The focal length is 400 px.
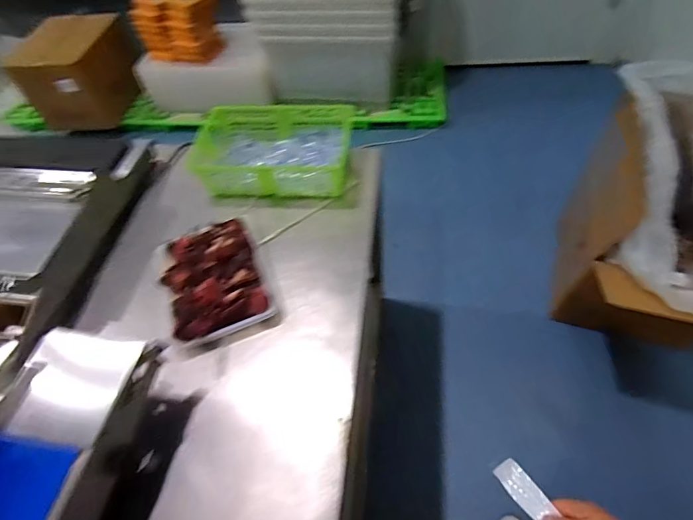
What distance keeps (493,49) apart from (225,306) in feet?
6.776

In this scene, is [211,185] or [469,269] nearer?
[211,185]

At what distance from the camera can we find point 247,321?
725mm

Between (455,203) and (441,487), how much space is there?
869mm

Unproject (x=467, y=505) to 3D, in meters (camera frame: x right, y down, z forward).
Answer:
(0.342, 0.692, 1.137)

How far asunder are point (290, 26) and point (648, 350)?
1.773m

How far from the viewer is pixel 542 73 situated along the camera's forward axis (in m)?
2.246

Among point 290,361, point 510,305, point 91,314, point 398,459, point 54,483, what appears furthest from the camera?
point 510,305

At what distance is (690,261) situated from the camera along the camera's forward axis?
1240mm

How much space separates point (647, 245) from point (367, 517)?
0.969 metres

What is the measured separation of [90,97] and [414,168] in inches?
65.15

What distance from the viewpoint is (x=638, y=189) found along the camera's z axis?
1010 mm

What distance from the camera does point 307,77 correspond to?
1.852m

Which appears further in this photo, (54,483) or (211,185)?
(211,185)

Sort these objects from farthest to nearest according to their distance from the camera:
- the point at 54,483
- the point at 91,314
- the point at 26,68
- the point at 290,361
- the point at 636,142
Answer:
the point at 26,68 > the point at 636,142 > the point at 91,314 > the point at 290,361 > the point at 54,483

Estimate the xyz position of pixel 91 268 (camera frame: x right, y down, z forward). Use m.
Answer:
(-0.510, 0.018, 0.807)

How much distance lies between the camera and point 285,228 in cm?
84.0

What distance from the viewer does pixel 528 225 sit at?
1.277m

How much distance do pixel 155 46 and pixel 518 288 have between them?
1924 millimetres

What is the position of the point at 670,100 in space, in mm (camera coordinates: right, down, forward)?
(962, -473, 1196)

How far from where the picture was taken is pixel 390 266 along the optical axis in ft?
4.458

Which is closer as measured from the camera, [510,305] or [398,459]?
[398,459]

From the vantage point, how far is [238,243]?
79.7 cm
